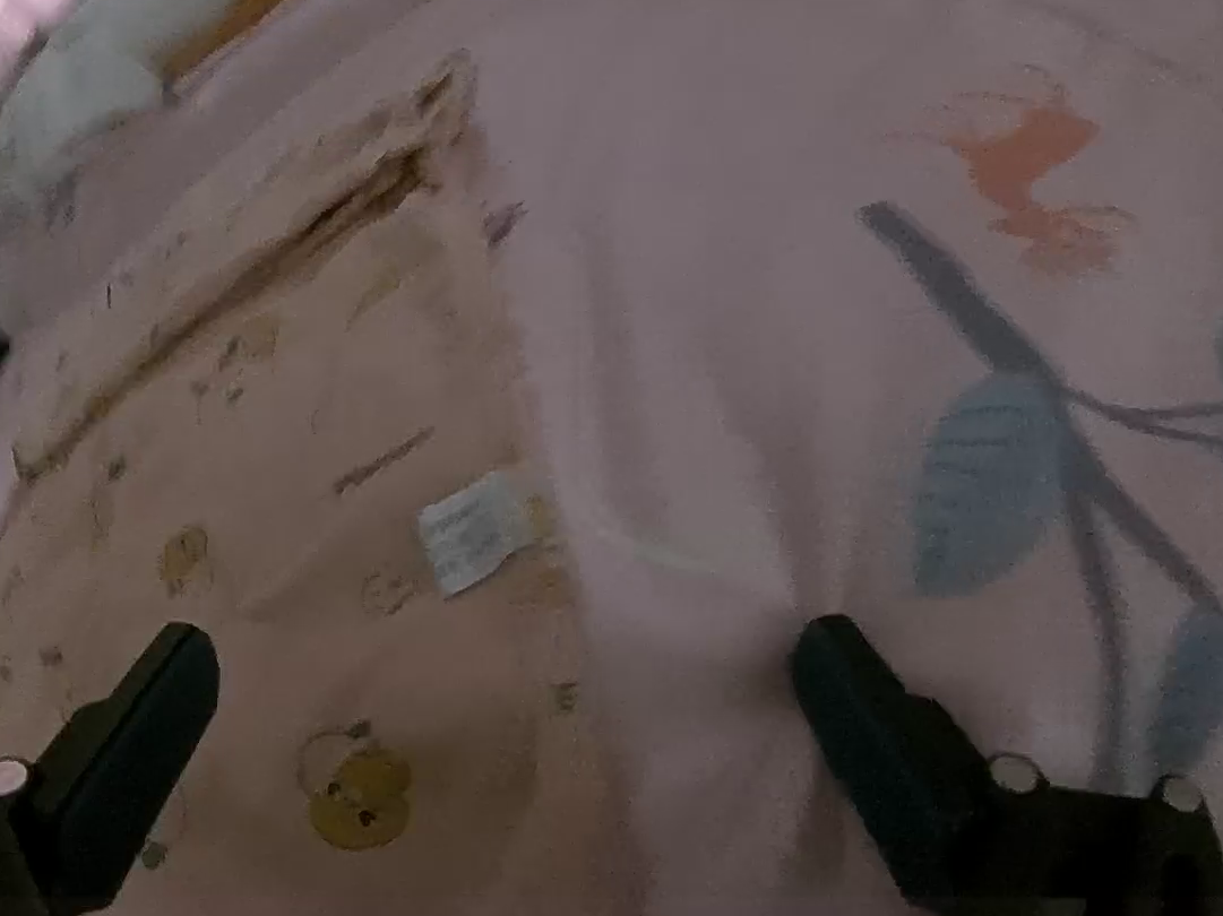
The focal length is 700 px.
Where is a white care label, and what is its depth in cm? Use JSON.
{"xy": [474, 537], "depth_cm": 13.5}
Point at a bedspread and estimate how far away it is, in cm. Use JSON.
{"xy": [791, 260], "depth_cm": 13.9}
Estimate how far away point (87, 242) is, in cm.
64.1
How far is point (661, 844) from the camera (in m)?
0.085
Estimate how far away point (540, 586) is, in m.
0.122
